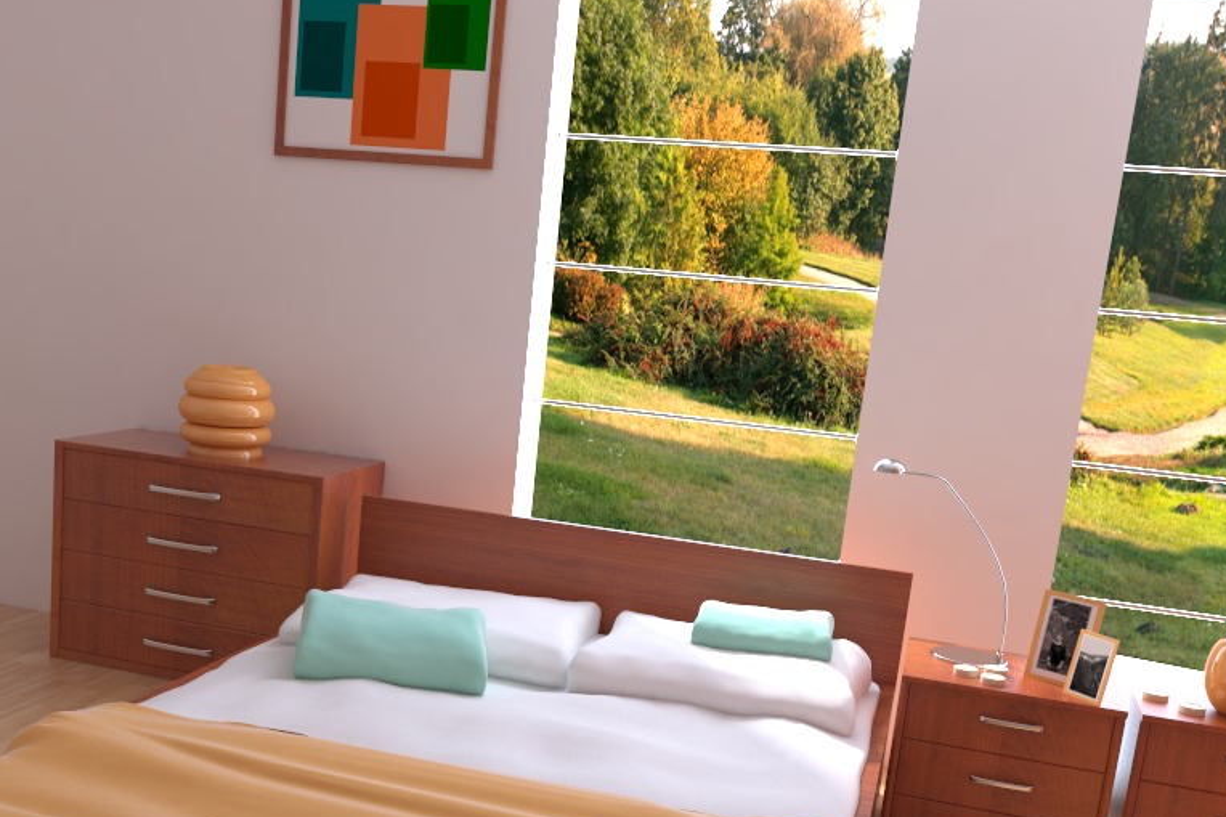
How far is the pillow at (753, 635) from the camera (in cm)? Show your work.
Edges: (695, 621), (831, 637)
Actual size ≈ 31.8 cm
Size in pixels = sqrt((831 - 695)^2 + (637 - 621)^2) = 137 px
Focal length ≈ 1420 px
Depth = focal length * actual size / size in pixels = 1420 * 31.8 / 137 = 329.6 cm
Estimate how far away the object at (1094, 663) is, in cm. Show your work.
Edges: (1100, 634), (1081, 698)
Actual size ≈ 13.8 cm
Size in pixels = sqrt((1100 - 1081)^2 + (698 - 634)^2) = 67 px
Depth = focal length * actual size / size in pixels = 1420 * 13.8 / 67 = 292.5 cm
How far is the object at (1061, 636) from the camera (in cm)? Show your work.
Edges: (1076, 595), (1053, 682)
Actual size ≈ 19.0 cm
Size in pixels = sqrt((1076 - 1053)^2 + (682 - 595)^2) = 90 px
Depth = focal length * actual size / size in pixels = 1420 * 19.0 / 90 = 299.8 cm
